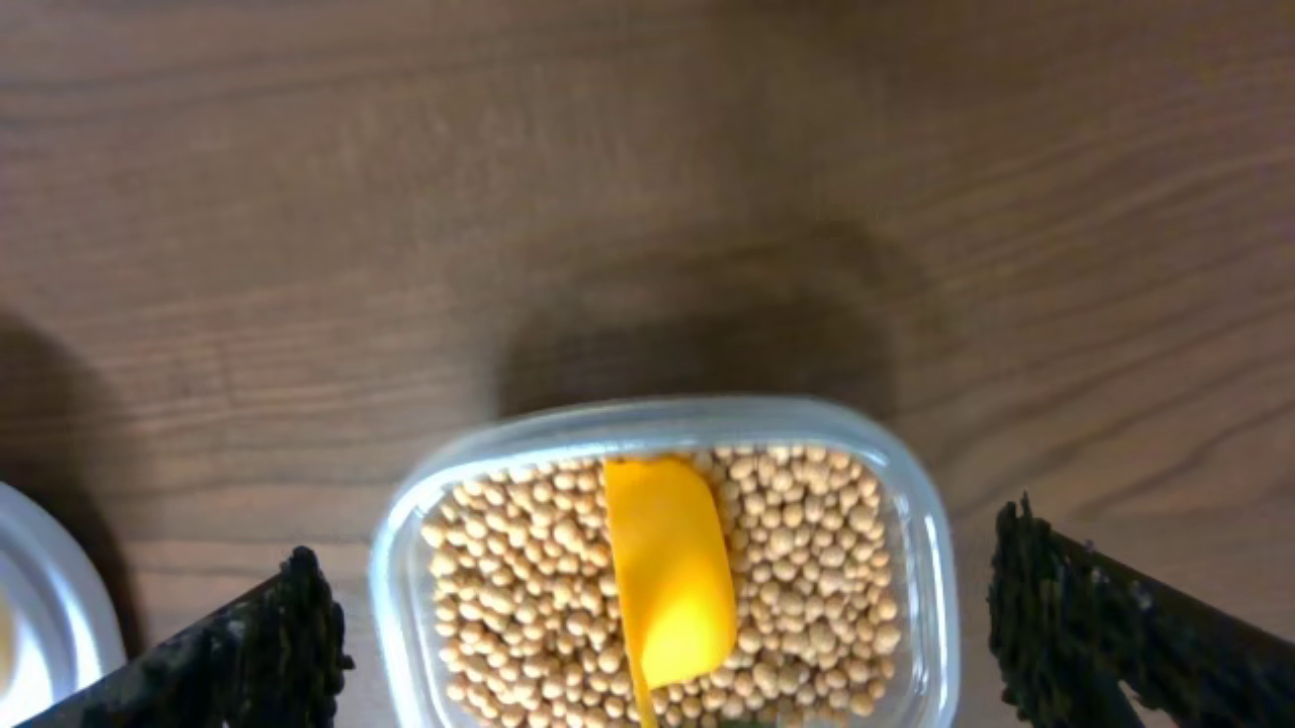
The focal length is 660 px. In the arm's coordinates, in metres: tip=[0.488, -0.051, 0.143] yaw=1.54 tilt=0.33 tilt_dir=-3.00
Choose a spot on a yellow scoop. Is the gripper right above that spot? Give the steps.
Yellow scoop: at (662, 518)
Where the gripper would land: (660, 457)
Gap right in the picture: about 0.001 m
Gap up in the picture: about -0.019 m
Picture right, in the arm's axes = (cos(yaw), sin(yaw)) = (cos(1.54), sin(1.54)) = (0.031, 1.000)
Picture up, in the arm's axes = (-sin(yaw), cos(yaw)) = (-1.000, 0.031)
Move = gap right * picture right + gap up * picture up = 0.001 * (0.031, 1.000) + (-0.019) * (-1.000, 0.031) = (0.019, 0.000) m
Target = tip + move = (0.488, -0.051) + (0.019, 0.000) = (0.507, -0.051) m
Distance to move = sqrt(0.019^2 + 0.000^2) = 0.019 m
Lined up (within 0.02 m)? 0.019 < 0.02, so yes
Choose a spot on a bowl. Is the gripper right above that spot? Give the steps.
Bowl: at (691, 423)
Where the gripper would land: (660, 457)
Gap right in the picture: about 0.008 m
Gap up in the picture: about 0.009 m
Picture right, in the arm's axes = (cos(yaw), sin(yaw)) = (cos(1.54), sin(1.54)) = (0.031, 1.000)
Picture up, in the arm's axes = (-sin(yaw), cos(yaw)) = (-1.000, 0.031)
Move = gap right * picture right + gap up * picture up = 0.008 * (0.031, 1.000) + 0.009 * (-1.000, 0.031) = (-0.009, 0.008) m
Target = tip + move = (0.488, -0.051) + (-0.009, 0.008) = (0.479, -0.043) m
Distance to move = sqrt((-0.009)^2 + 0.008^2) = 0.012 m
Lined up (within 0.02 m)? 0.012 < 0.02, so yes
